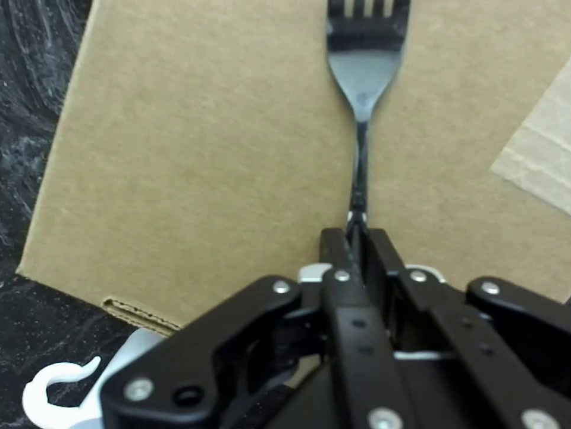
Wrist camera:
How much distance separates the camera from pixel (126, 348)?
The camera is 10.8 inches from pixel (126, 348).
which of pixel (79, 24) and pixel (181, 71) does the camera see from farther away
The more distant is pixel (79, 24).
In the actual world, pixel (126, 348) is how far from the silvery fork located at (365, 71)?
About 8.8 inches, straight-line.
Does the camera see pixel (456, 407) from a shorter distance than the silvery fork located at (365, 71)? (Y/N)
Y
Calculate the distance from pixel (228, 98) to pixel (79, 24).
About 4.9 inches apart.
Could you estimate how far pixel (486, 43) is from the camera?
Roughly 5.8 inches from the viewpoint.
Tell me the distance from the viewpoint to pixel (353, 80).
That's 5.9 inches.
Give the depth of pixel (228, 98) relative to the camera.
Around 6.1 inches.
